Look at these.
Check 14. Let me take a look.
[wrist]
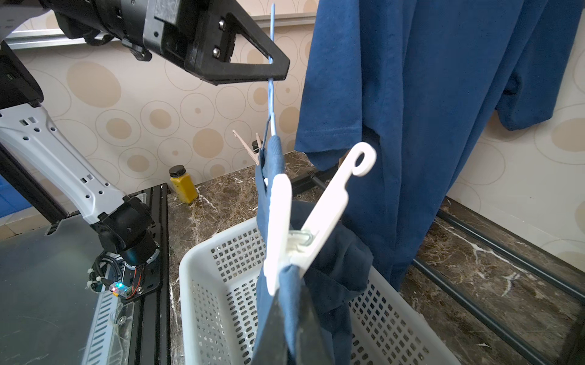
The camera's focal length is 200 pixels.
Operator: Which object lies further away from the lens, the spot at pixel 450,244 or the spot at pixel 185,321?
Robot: the spot at pixel 450,244
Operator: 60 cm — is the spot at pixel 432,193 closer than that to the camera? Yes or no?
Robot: yes
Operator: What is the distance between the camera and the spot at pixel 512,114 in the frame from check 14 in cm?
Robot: 36.5 cm
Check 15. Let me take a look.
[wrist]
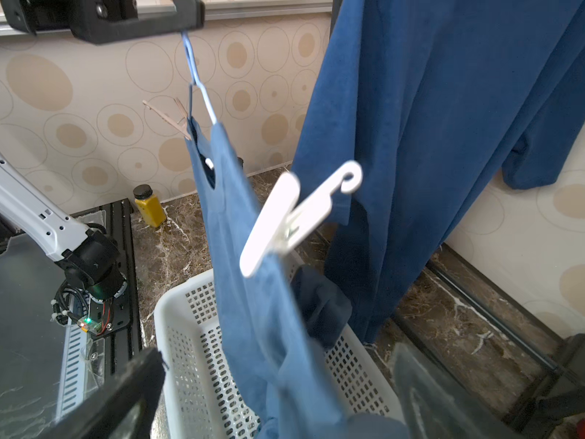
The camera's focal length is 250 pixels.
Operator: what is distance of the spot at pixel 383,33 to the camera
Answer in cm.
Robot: 20.2 cm
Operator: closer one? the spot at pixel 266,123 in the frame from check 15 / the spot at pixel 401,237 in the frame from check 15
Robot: the spot at pixel 401,237 in the frame from check 15
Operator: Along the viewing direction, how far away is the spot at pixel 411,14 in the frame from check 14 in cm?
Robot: 21.7 cm
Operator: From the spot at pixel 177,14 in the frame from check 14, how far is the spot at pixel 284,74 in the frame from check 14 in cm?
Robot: 9.2 cm
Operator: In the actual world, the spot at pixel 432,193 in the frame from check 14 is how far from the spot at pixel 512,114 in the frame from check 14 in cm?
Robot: 19.4 cm
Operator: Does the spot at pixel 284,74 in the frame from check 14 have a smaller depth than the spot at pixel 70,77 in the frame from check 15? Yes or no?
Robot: yes
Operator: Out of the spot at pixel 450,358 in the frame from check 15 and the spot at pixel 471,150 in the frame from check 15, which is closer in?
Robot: the spot at pixel 471,150 in the frame from check 15
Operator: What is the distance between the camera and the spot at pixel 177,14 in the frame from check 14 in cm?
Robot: 14.6 cm
